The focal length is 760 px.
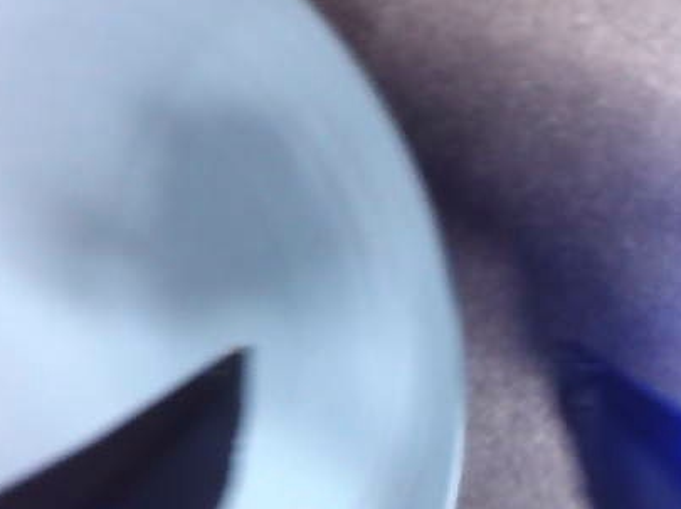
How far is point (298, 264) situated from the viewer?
0.16 meters

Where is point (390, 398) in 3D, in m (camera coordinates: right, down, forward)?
(0.010, 0.030, 0.157)

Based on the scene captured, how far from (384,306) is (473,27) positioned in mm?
59

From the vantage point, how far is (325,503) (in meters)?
0.17

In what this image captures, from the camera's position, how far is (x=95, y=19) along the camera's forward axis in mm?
165

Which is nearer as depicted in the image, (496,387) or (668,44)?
(668,44)

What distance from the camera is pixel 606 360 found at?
0.485ft

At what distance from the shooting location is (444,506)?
151 millimetres

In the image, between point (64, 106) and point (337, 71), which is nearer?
point (337, 71)

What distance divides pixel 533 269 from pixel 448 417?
0.111 ft

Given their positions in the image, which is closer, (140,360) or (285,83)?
(285,83)

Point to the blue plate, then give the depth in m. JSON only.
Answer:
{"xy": [106, 232], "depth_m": 0.174}

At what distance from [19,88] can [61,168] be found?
2.0 centimetres

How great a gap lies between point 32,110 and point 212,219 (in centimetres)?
4.9

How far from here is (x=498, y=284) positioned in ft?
0.50

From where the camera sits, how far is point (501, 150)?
0.15 meters

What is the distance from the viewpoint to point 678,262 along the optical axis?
0.462 feet

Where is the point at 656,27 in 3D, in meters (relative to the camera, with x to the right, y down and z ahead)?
(0.059, -0.043, 0.138)
